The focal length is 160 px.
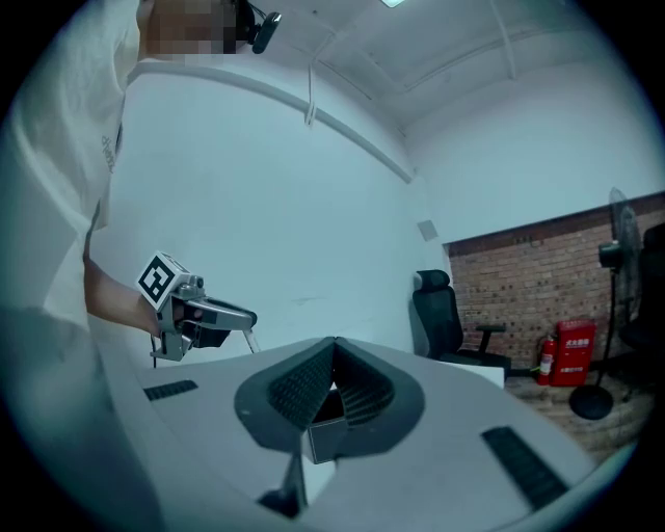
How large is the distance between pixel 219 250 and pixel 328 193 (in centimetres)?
56.0

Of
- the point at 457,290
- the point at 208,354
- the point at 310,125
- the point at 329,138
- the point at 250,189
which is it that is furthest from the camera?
the point at 457,290

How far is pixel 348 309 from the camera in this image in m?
0.705

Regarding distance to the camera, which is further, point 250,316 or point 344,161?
point 344,161

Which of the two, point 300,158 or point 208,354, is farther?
point 300,158

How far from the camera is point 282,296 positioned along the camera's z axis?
0.526 metres

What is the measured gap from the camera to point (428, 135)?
4.606 ft

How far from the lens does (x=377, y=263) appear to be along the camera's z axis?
2.966 feet

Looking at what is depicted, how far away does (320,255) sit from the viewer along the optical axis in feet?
2.158

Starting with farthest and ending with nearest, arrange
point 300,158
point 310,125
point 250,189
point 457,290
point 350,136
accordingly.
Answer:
point 457,290, point 350,136, point 310,125, point 300,158, point 250,189

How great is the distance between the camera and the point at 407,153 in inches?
64.34

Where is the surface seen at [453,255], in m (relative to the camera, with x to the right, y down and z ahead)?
(1.249, -0.099, 1.407)

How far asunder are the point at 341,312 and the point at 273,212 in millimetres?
499

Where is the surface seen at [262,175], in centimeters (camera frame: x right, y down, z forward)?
(-28.4, -35.6, 54.3)

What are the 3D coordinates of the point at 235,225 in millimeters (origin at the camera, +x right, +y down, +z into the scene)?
(-326, -128, 462)

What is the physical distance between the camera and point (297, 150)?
0.668 m

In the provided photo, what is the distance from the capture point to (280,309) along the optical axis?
51.4 cm

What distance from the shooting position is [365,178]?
993mm

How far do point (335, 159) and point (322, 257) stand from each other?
24.36 inches

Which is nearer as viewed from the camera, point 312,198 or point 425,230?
point 312,198

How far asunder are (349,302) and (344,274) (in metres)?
0.134

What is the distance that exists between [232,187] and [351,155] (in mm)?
834

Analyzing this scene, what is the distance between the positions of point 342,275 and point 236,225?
0.475 metres
